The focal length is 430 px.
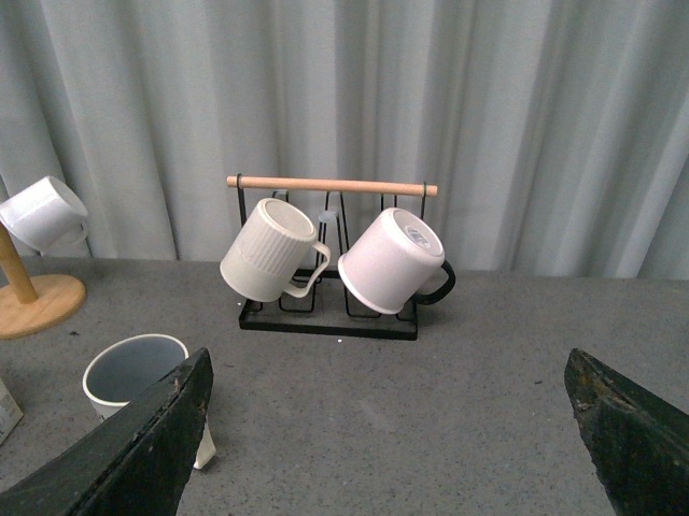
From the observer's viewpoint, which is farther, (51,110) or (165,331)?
(51,110)

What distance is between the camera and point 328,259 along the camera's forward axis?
504 millimetres

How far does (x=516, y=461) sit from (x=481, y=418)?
0.174ft

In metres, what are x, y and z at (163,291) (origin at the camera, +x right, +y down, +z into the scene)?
(-0.266, 0.042, 0.625)

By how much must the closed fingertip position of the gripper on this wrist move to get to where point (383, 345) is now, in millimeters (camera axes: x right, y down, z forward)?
(40, 80, 431)

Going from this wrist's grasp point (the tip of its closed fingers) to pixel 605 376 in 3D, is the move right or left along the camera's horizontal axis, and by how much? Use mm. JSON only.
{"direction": "right", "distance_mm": 45}

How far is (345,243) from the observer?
1.874ft

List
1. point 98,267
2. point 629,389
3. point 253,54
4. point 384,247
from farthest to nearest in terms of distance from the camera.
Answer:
1. point 98,267
2. point 253,54
3. point 384,247
4. point 629,389

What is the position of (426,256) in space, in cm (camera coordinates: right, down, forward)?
(8.5, -0.7, 44.5)

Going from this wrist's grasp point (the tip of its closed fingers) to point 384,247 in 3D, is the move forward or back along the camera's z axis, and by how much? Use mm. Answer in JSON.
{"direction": "forward", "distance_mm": 350}

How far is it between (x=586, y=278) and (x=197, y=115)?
0.638 meters

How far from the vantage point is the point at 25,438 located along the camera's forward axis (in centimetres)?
40.6

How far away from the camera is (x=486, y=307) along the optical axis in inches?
23.85

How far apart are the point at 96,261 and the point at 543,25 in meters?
0.732

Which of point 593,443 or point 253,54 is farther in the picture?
point 253,54

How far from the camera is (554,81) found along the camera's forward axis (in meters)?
0.578

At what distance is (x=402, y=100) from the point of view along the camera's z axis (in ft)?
1.921

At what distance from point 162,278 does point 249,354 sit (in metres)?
0.236

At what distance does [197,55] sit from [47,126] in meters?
0.260

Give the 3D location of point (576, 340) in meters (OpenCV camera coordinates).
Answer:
(0.297, 0.099, 0.546)

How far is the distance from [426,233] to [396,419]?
8.00 inches

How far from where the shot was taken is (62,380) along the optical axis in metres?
0.471

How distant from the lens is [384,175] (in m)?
0.656

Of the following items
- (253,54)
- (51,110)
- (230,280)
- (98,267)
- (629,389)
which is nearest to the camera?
(629,389)

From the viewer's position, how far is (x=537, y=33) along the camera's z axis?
51.8cm

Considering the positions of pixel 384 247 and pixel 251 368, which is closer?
pixel 384 247

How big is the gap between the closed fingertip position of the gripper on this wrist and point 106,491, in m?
0.058
